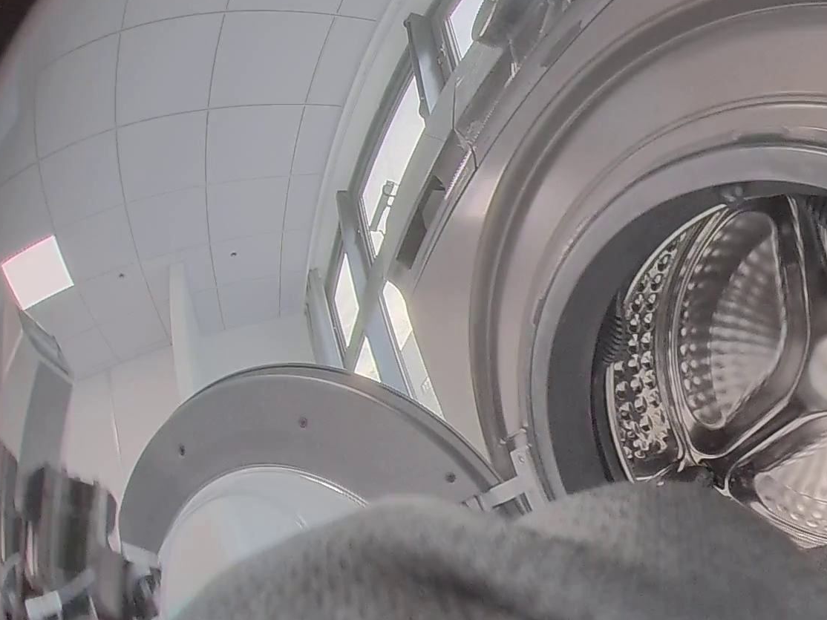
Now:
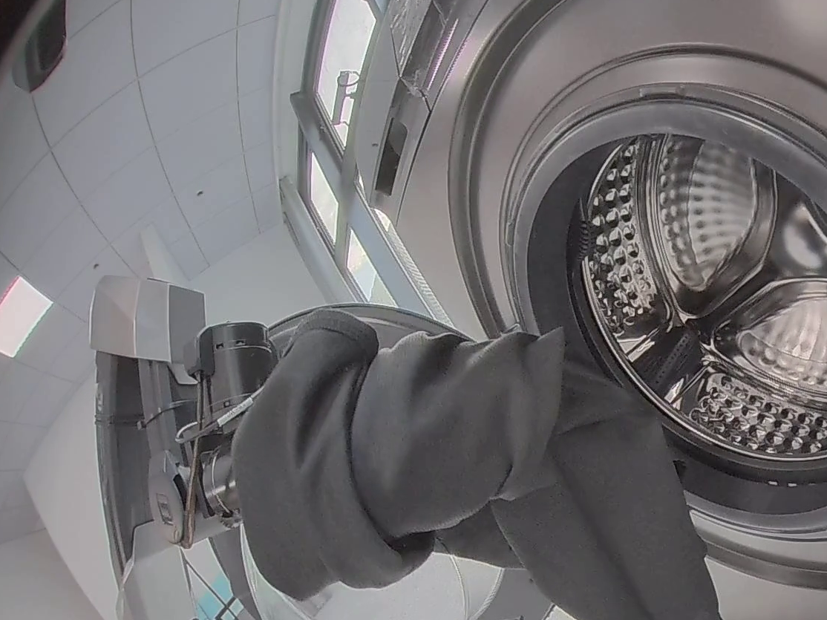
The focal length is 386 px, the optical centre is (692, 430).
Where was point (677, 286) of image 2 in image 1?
[691, 423]
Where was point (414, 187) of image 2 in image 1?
[438, 255]
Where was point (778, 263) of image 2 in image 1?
[804, 398]
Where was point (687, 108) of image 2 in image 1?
[789, 151]
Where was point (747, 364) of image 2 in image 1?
[765, 512]
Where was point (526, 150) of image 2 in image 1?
[577, 212]
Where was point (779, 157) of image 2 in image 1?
out of view
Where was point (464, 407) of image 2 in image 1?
moved
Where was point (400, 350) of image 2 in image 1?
moved
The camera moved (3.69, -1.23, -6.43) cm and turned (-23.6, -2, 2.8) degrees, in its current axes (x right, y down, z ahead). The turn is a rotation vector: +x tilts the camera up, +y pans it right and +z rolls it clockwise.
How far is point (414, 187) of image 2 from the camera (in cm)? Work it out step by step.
In image 1: (438, 255)
Lens distortion: too large to triangulate
Depth ≈ 26.3 cm
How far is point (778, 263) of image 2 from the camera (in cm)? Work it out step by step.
In image 1: (804, 398)
Lens distortion: too large to triangulate
Depth ≈ 45.5 cm
